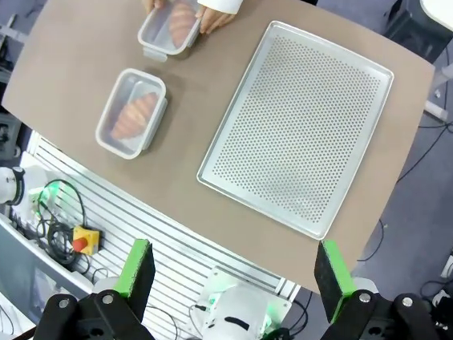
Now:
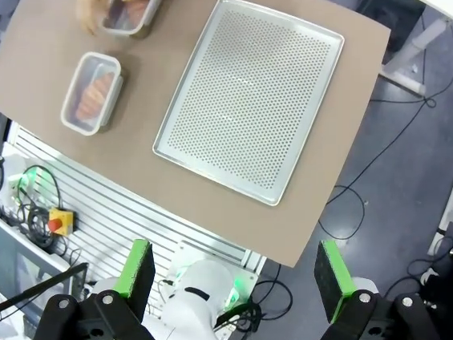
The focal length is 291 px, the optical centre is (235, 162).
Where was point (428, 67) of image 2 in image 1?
[450, 92]
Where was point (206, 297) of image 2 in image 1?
[246, 327]
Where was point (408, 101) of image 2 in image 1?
[430, 126]
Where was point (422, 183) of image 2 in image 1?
[440, 207]
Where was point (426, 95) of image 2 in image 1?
[448, 121]
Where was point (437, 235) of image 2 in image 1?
[451, 258]
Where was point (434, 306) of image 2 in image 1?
[445, 328]
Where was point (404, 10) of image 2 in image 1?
[433, 37]
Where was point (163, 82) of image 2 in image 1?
[210, 107]
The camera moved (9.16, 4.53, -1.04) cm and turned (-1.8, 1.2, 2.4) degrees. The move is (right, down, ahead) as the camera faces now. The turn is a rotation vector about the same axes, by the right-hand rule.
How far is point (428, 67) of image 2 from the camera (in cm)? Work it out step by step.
In image 1: (450, 92)
Lens distortion: too large to triangulate
Depth ≈ 133.9 cm
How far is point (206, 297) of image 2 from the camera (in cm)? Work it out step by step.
In image 1: (246, 327)
Lens distortion: too large to triangulate
Depth ≈ 60.2 cm
